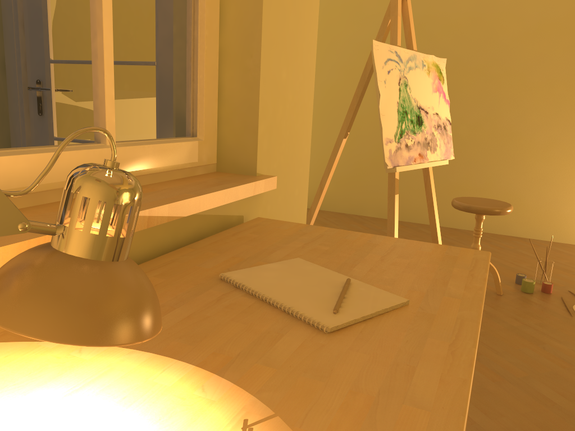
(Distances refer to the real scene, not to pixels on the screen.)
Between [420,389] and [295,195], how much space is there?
4.24 ft

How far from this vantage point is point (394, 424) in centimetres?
56

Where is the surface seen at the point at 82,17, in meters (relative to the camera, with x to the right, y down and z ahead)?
(-0.44, -0.42, 1.06)

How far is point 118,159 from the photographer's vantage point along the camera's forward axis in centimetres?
117

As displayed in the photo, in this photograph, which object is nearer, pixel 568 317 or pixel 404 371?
pixel 404 371

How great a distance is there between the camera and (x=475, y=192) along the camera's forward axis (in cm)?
458

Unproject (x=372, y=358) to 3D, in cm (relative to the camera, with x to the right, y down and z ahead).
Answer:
(12, 20, 70)

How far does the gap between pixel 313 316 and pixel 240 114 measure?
901 mm

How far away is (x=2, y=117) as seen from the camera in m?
0.92

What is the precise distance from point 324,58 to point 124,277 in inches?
191

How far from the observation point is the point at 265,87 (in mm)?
1538

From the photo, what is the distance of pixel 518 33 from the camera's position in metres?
4.22

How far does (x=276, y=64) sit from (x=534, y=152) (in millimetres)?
3504

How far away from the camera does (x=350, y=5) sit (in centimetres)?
473

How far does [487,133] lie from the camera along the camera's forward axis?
4451 mm

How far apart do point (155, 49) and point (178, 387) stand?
95cm

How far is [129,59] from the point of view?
120cm

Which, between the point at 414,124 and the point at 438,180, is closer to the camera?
the point at 414,124

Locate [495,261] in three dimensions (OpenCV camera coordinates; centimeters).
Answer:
(155, 34, 371)

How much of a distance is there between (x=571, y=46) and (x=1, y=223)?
15.5ft

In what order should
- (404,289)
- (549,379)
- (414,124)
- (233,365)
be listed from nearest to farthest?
(233,365)
(404,289)
(549,379)
(414,124)

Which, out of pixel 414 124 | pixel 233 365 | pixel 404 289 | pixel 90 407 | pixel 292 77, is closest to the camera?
pixel 90 407

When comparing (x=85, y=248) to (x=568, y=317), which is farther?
(x=568, y=317)
